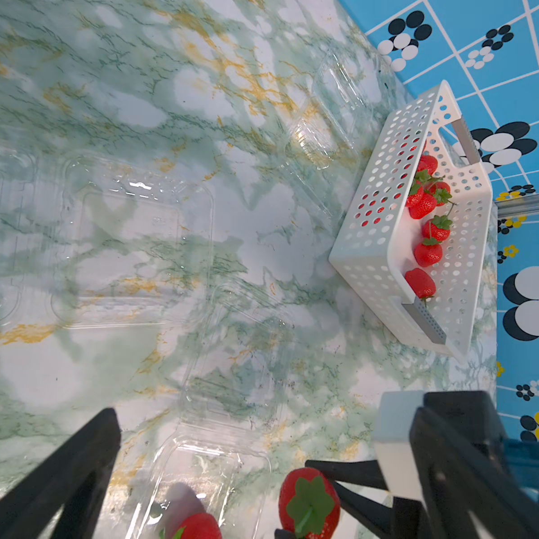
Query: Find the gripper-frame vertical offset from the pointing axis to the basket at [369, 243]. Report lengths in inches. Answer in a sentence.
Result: The TCP, moving up or down in gripper coordinates to center on the basket at [369, 243], needs to go 1.8 in down.
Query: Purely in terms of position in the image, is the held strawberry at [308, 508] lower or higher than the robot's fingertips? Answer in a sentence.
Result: The held strawberry at [308, 508] is lower in the image.
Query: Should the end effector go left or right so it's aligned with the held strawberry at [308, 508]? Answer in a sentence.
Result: To line up with the held strawberry at [308, 508], the gripper must shift right.
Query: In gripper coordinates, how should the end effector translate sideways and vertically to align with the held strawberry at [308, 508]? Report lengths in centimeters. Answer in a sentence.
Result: The in-plane displacement from the gripper axis to the held strawberry at [308, 508] amounts to 3.0 cm right and 12.3 cm down.
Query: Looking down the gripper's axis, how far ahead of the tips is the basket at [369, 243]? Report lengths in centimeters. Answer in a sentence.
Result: Ignoring sideways offset, the basket at [369, 243] is ahead of the fingertips along the gripper's pointing direction by 22.3 cm.
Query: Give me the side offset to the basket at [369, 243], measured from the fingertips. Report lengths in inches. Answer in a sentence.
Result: The arm's lateral step to align the jaws with the basket at [369, 243] is 4.5 in right.
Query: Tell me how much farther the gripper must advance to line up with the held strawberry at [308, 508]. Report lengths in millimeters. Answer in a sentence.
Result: The approach-axis offset between the TCP and the held strawberry at [308, 508] is 35 mm.
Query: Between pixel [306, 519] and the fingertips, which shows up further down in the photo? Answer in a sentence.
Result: In the photo, pixel [306, 519] appears further down.
